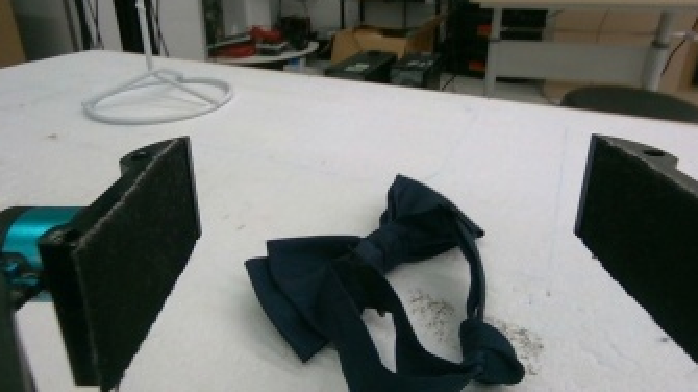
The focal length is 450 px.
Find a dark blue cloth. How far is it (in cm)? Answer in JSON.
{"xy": [319, 282], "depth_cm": 17.5}
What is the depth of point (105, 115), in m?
0.39
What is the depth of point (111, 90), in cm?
45.9
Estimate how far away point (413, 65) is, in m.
1.89
